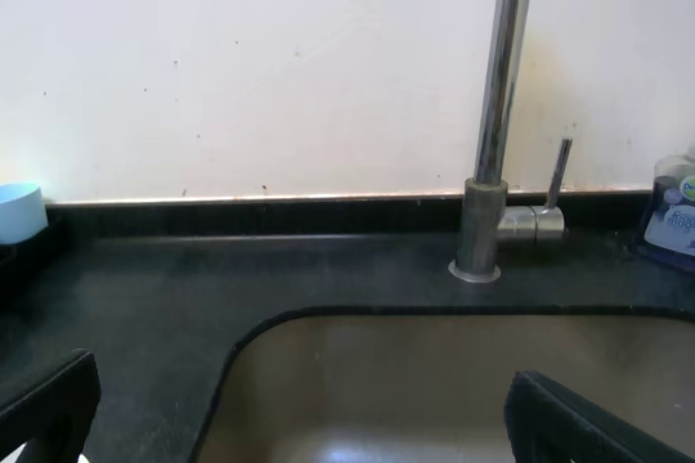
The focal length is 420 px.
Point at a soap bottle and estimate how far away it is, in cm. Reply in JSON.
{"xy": [677, 230], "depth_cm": 41.8}
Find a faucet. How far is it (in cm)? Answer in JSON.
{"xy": [493, 223], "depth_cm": 39.2}
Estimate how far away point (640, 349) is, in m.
0.381
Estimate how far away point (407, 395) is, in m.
0.426
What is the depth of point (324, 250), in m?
0.497
